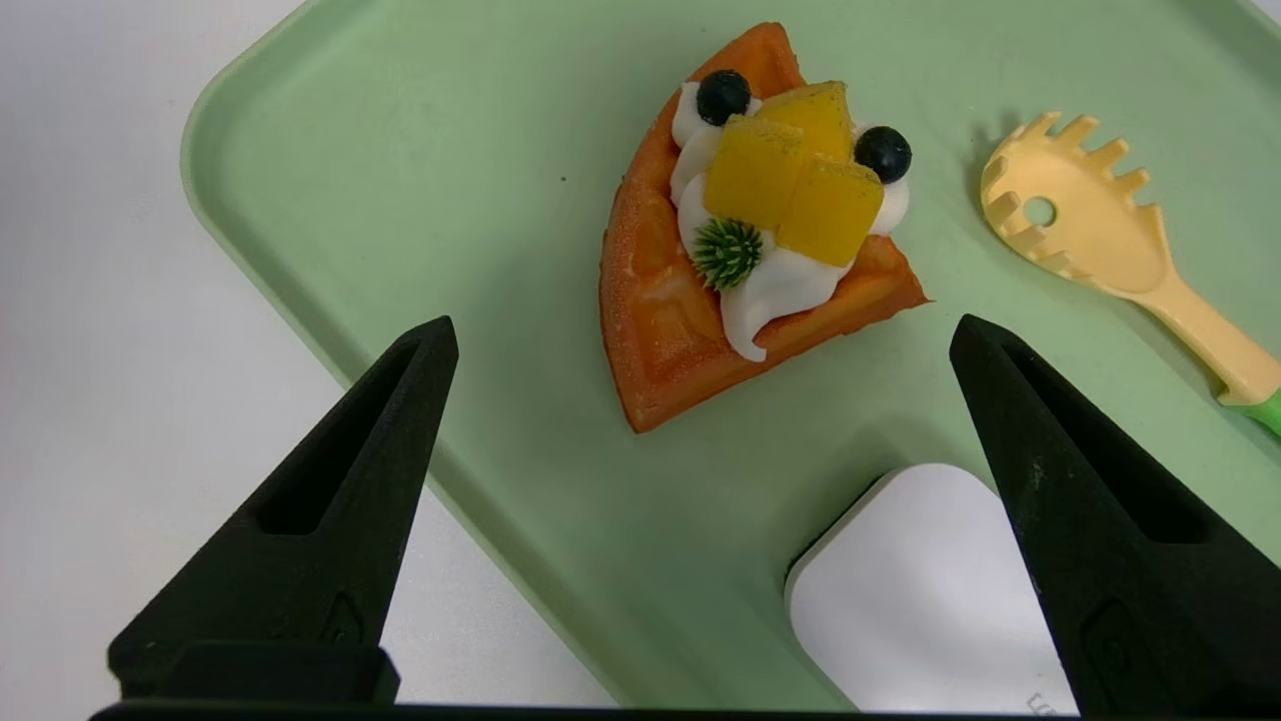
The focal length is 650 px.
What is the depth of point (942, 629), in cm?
15.3
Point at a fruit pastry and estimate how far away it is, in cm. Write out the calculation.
Position in the image: (754, 263)
Edge pixels: (600, 275), (901, 136)
Size in pixels = sqrt((901 - 600)**2 + (275 - 136)**2) = 332 px
Physical size ~ 7.7 cm
Depth = focal length * physical size / size in pixels = 650 * 7.7 / 332 = 15.1 cm
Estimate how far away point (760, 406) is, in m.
0.187
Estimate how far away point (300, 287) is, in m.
0.193
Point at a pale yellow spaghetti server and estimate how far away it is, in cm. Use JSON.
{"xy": [1101, 243], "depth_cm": 18.1}
